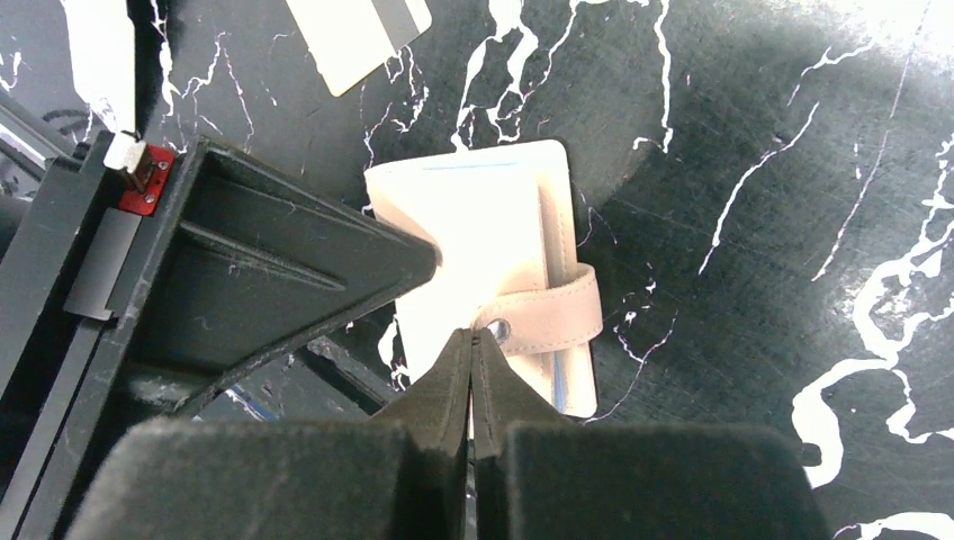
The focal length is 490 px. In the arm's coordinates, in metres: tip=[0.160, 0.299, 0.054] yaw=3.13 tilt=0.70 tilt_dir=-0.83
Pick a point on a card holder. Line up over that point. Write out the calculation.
Card holder: at (478, 201)
Where the gripper would land: (527, 289)
Offset right in the picture ≈ -0.009 m
Offset up in the picture ≈ 0.036 m
Picture right, in the arm's axes = (cos(yaw), sin(yaw)) = (cos(3.13), sin(3.13)) = (-1.000, 0.012)
Picture up, in the arm's axes = (-sin(yaw), cos(yaw)) = (-0.012, -1.000)
Move = offset right · picture right + offset up · picture up = -0.009 · (-1.000, 0.012) + 0.036 · (-0.012, -1.000) = (0.009, -0.036) m
New position = tip + move = (0.160, 0.299) + (0.009, -0.036) = (0.169, 0.263) m
Length of the move = √(0.009² + (-0.036)²) = 0.037 m
Lined up to begin with (within 0.02 m)? 0.037 ≥ 0.02, so no
